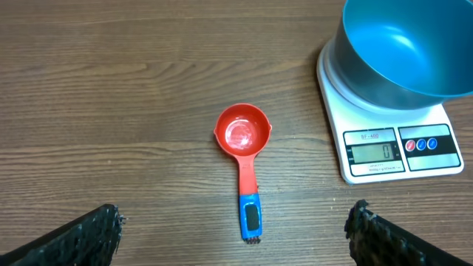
To centre the white scale at pixel x=397, y=145 in the shot, which way should the camera pan, left or right?
Right

If you counted objects on each side of the photo's vertical midline, which side's count, right or left, would leave out the white scale at pixel x=397, y=145?
Left

